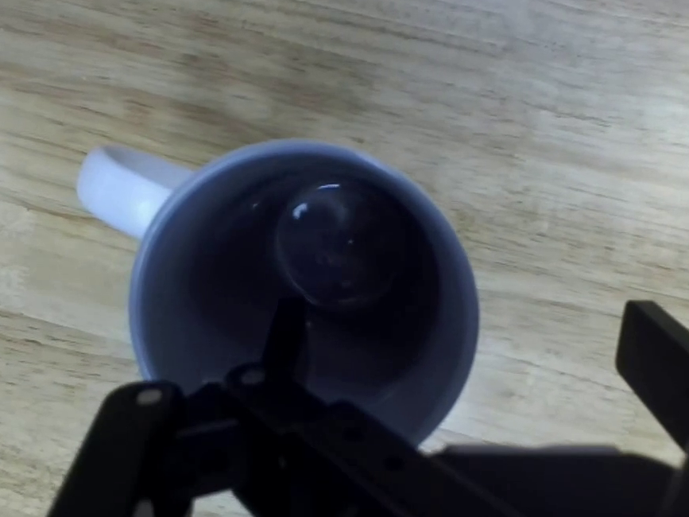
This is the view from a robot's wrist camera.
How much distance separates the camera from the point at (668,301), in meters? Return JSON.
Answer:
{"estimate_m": 0.259}
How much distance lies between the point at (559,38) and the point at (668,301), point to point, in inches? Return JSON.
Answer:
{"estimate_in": 5.0}
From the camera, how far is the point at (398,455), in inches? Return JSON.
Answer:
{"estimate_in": 3.4}
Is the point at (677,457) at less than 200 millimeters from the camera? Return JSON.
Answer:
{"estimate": false}
